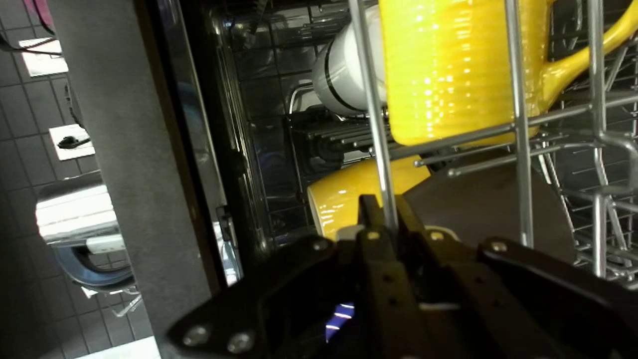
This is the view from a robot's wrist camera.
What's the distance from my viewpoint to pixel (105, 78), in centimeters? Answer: 18.7
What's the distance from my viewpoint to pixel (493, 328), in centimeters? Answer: 7.7
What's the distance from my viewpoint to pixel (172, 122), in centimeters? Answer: 21.0
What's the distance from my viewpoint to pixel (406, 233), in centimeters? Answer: 14.0
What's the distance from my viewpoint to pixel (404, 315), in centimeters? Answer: 8.1
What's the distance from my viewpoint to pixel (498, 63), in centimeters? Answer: 17.8
